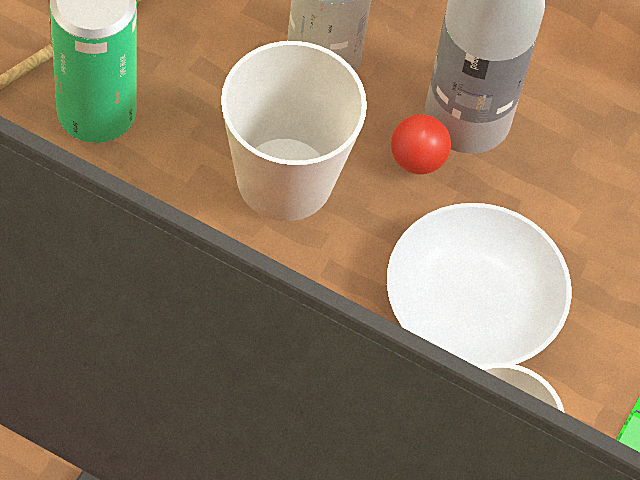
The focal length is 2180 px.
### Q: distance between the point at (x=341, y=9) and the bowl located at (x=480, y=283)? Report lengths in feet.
About 0.7ft.

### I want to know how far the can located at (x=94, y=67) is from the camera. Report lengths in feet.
Looks like 4.5ft.

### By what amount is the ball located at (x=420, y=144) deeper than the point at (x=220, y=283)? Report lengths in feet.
The ball located at (x=420, y=144) is 1.6ft farther back.

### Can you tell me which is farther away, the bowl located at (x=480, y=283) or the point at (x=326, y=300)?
The bowl located at (x=480, y=283), I'd say.

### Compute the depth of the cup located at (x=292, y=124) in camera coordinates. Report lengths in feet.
4.7ft from the camera.

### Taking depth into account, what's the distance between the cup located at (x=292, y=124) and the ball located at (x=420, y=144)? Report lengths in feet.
0.3ft

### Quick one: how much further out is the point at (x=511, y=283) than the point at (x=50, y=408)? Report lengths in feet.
That's about 0.8ft.

